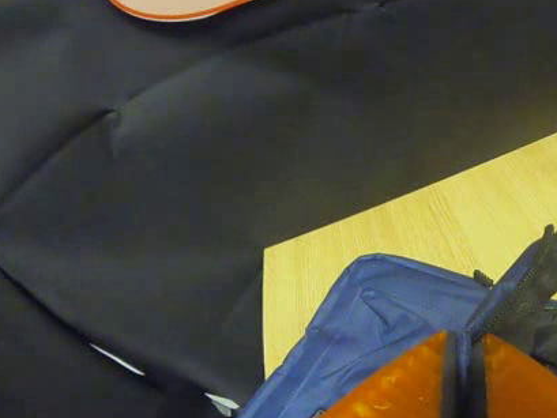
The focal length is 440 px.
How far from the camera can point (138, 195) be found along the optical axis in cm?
61.0

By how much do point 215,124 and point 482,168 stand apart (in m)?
0.40

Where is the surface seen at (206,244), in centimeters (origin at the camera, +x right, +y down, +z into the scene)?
(-11.8, 6.4, 69.4)

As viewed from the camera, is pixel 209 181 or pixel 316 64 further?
pixel 209 181

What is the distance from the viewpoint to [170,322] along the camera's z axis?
70.0 cm

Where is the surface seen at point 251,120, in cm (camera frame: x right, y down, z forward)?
(-3.8, -12.4, 54.5)

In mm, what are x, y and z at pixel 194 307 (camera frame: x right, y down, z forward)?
(-152, 184, 717)

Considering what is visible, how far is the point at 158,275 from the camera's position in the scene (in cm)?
67.1

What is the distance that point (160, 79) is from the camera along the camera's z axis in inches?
19.66

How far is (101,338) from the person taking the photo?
629 millimetres

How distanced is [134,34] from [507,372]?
1.648ft

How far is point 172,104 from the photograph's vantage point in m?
0.53

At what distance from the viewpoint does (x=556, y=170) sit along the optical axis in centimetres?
51.7

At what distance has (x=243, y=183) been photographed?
0.62 metres

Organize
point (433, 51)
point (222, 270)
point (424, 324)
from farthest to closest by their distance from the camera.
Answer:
point (222, 270) → point (433, 51) → point (424, 324)

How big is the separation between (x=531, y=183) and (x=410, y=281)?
28.4cm

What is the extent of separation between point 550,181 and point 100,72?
62.0 cm

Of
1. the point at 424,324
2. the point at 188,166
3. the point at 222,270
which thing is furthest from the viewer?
the point at 222,270

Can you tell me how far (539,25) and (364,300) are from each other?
42.8 centimetres

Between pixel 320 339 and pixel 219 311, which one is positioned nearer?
pixel 320 339

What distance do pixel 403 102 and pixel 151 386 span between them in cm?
63.5

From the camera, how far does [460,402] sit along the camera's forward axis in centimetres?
9.6
